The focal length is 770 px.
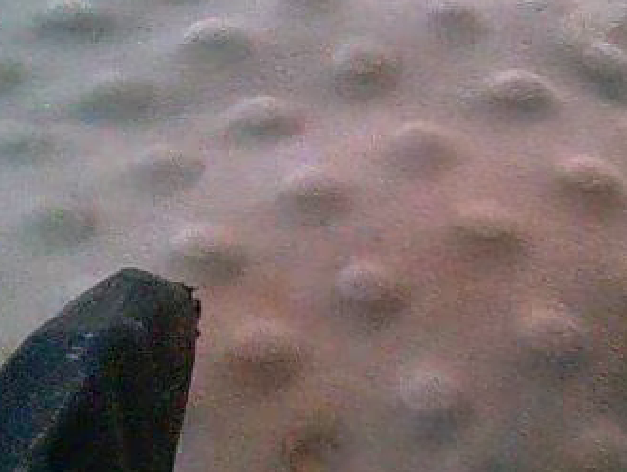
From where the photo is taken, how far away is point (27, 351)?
0.08 m

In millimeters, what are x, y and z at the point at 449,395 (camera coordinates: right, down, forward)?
(19, 22, 106)

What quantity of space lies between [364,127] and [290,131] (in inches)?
0.48

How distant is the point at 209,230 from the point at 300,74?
0.109 ft

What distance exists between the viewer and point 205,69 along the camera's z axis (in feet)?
0.45

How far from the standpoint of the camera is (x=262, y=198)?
123mm

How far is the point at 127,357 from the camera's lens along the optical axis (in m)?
0.08

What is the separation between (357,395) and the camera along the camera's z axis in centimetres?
10.9

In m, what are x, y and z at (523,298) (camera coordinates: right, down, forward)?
(0.031, 0.009, 0.111)

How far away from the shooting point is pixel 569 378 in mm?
106

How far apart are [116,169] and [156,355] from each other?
5.2 centimetres

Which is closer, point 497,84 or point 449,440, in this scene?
point 449,440

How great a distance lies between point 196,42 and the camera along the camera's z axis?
0.14 meters

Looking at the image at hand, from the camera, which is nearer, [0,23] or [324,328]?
[324,328]

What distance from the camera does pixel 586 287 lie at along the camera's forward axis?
0.11 metres

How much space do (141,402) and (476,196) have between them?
0.203 ft

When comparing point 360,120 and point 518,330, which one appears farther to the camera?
point 360,120

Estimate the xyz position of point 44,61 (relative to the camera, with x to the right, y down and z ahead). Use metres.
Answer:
(-0.046, -0.030, 0.140)

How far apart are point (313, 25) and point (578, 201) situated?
5.6 centimetres

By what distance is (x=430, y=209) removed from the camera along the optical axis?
11.9 centimetres
